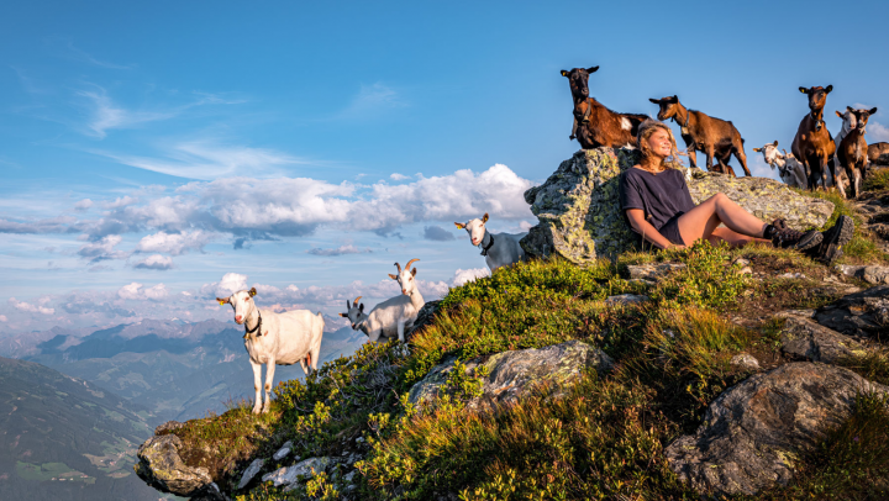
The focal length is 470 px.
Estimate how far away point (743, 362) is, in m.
4.58
